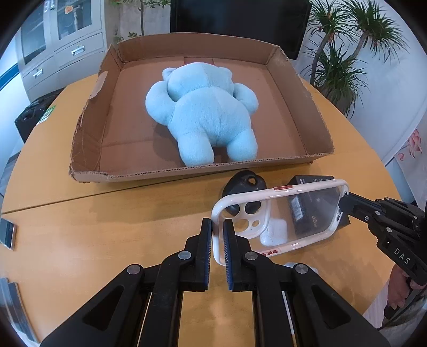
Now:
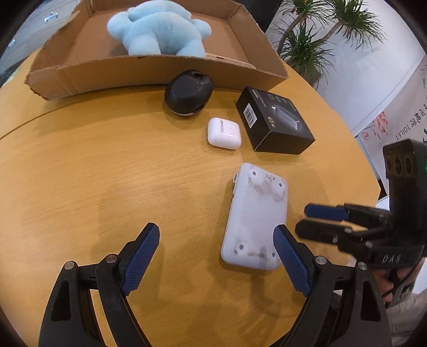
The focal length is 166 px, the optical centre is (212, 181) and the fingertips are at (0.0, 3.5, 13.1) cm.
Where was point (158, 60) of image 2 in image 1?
[212, 167]
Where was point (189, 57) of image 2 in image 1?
[243, 163]
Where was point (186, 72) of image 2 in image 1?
[241, 176]
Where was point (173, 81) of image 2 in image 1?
[229, 189]
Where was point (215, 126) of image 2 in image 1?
[267, 231]
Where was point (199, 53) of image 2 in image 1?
[251, 149]
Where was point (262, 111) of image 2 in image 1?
[308, 207]
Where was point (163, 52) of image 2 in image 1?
[214, 147]
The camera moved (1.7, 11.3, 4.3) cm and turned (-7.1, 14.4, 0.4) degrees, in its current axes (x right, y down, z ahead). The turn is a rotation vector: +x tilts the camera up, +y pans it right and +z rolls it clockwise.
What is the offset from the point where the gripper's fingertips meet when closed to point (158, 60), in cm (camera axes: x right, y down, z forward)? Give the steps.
Same point in image 1: (212, 167)
Lens distortion: too large to triangulate
Depth ~ 16.4 cm
Right of the camera ~ -7.1 cm
Down from the camera ~ -15.6 cm
Offset = (right, down, depth) - fingertips = (-7.1, -15.6, 16.4) - (0.0, 3.5, 13.1) = (-7.1, -19.1, 3.3) cm
Between the fingers? no
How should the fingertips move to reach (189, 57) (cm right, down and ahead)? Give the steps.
Same point in image 1: (243, 163)
Lens distortion: too large to triangulate
Depth ~ 16.9 cm
Right of the camera ~ -3.1 cm
Down from the camera ~ -16.1 cm
Offset = (right, down, depth) - fingertips = (-3.1, -16.1, 16.9) - (0.0, 3.5, 13.1) = (-3.1, -19.6, 3.8) cm
Between the fingers? no
